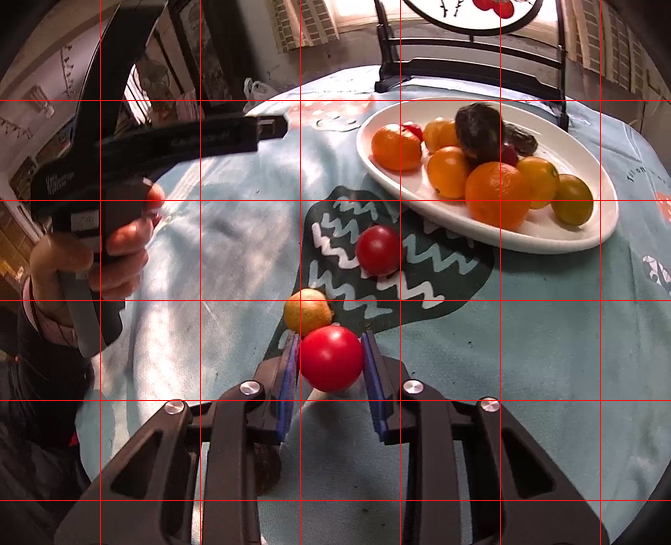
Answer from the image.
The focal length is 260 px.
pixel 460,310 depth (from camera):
0.133 m
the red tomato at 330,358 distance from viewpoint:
0.105 m
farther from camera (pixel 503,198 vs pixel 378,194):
Pixel 378,194
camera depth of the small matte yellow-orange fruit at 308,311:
0.136 m
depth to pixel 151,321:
0.177 m
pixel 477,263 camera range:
0.144 m
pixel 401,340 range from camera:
0.134 m
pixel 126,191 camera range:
0.111 m
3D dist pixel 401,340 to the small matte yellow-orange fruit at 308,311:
0.053 m
